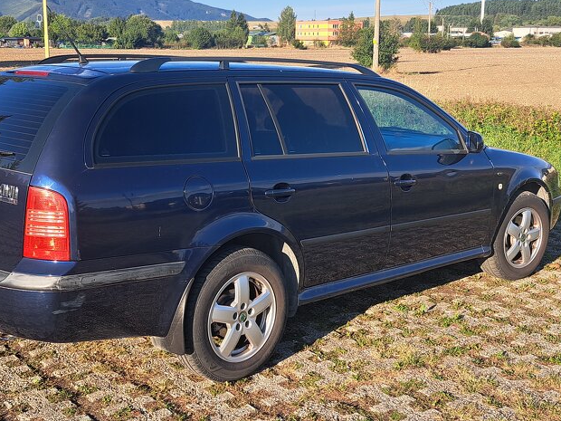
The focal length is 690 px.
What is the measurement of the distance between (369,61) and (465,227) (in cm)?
3719

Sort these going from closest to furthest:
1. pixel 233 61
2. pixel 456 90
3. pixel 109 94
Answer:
pixel 109 94
pixel 233 61
pixel 456 90

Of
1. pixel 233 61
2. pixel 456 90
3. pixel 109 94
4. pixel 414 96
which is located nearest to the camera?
pixel 109 94

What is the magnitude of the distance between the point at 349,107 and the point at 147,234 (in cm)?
178

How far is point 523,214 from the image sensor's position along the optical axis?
570cm

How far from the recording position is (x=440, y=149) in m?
4.95

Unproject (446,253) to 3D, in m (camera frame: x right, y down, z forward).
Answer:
(1.20, 0.30, 5.08)

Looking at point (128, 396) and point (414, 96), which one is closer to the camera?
point (128, 396)

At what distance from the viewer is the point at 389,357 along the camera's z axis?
13.6 feet

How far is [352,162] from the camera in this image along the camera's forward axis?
430 centimetres

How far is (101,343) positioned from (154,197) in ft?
4.50

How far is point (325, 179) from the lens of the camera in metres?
4.10

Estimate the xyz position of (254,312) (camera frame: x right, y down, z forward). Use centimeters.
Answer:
(-14, 55, 380)

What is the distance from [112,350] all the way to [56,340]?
3.00 feet

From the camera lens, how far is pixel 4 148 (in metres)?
3.42

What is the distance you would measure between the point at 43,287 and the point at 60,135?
71 centimetres

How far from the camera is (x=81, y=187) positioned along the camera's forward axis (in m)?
3.16

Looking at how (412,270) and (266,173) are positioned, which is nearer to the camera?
(266,173)

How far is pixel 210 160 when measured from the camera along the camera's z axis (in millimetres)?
3632

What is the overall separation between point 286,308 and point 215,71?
1405 millimetres

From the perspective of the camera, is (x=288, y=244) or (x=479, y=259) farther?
(x=479, y=259)

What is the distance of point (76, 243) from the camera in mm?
3145

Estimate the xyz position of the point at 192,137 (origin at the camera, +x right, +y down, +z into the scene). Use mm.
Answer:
(-465, -387, 3629)
